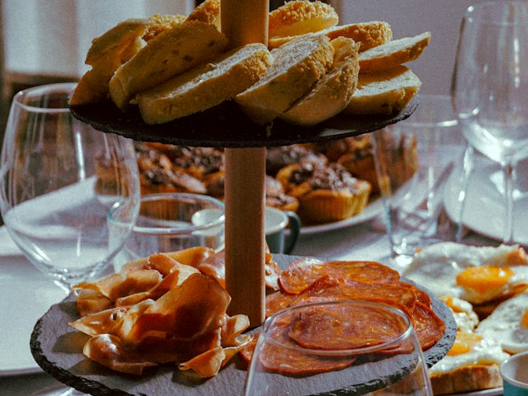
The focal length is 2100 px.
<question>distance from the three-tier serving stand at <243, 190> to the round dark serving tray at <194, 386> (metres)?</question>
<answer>0.127</answer>
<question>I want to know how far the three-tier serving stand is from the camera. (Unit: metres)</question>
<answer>1.191</answer>
